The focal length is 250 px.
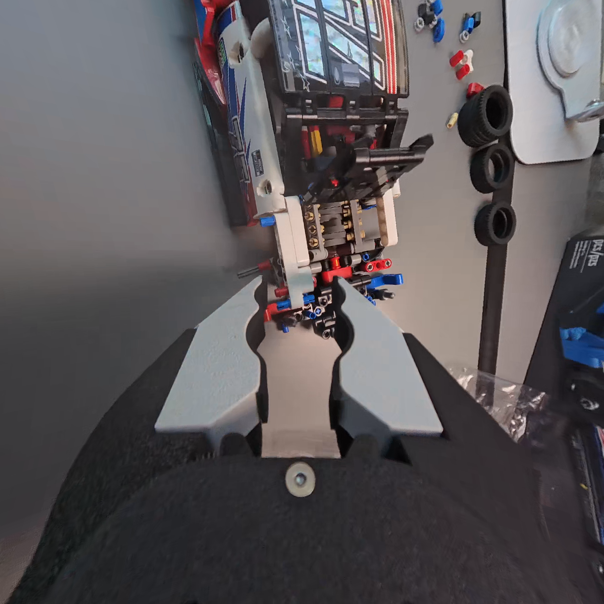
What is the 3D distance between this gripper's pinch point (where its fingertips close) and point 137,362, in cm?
11.8

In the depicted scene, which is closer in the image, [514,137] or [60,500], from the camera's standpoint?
[60,500]

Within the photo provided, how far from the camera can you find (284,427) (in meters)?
0.204

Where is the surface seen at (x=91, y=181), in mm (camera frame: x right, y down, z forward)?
(-121, -69, 145)

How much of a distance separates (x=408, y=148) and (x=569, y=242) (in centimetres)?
35.1

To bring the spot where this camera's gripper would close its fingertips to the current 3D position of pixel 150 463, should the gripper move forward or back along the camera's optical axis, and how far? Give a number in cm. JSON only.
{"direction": "back", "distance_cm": 9.7}

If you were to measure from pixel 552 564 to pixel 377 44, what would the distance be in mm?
188

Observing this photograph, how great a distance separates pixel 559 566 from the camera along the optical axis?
24.4 cm

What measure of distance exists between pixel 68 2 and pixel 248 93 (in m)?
0.110

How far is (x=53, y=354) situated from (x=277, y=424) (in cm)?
15.2

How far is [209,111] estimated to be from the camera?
0.154 metres

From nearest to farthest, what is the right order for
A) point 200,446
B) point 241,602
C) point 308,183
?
point 241,602 < point 200,446 < point 308,183

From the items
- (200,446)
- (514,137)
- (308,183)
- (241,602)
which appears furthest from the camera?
(514,137)

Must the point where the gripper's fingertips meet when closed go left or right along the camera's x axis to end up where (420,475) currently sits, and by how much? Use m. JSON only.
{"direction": "right", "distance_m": 0.024}

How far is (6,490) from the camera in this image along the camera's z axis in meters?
0.144

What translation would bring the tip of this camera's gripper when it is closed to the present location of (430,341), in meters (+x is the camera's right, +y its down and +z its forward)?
(0.128, 0.054, 0.100)

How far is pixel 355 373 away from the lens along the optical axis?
7.7cm

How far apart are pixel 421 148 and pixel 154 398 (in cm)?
14.4

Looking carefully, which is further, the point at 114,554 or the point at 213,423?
the point at 213,423

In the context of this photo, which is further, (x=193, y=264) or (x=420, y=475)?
(x=193, y=264)

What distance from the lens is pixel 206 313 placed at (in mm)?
174

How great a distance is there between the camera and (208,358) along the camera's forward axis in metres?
0.081

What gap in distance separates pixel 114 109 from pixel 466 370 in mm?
353

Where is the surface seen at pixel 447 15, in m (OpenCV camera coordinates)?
(0.126, -0.249, 0.220)

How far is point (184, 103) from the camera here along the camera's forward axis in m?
0.158

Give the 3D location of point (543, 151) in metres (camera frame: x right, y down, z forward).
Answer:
(0.267, -0.166, 0.280)

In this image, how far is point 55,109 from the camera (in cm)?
13.7
